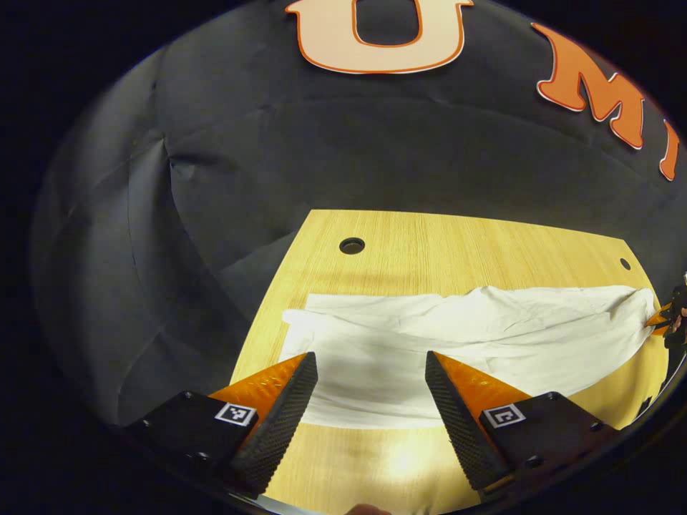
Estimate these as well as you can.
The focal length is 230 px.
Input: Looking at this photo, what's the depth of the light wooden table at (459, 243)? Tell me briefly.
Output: The light wooden table at (459, 243) sits about 48.0 centimetres away.
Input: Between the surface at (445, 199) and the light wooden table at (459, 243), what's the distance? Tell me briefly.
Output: They're about 13.9 centimetres apart.
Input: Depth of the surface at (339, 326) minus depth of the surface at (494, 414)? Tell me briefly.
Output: Estimated 29.5 centimetres.
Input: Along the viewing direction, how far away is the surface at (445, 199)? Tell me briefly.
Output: The camera is 52.0 centimetres from the surface at (445, 199).
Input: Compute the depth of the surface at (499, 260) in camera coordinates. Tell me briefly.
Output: Approximately 42.3 centimetres.
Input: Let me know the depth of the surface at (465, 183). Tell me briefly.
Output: About 45.6 centimetres.
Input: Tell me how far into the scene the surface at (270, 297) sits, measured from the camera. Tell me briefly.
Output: Somewhere near 41.7 centimetres.
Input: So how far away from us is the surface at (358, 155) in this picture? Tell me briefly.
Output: It's 46.7 centimetres away.
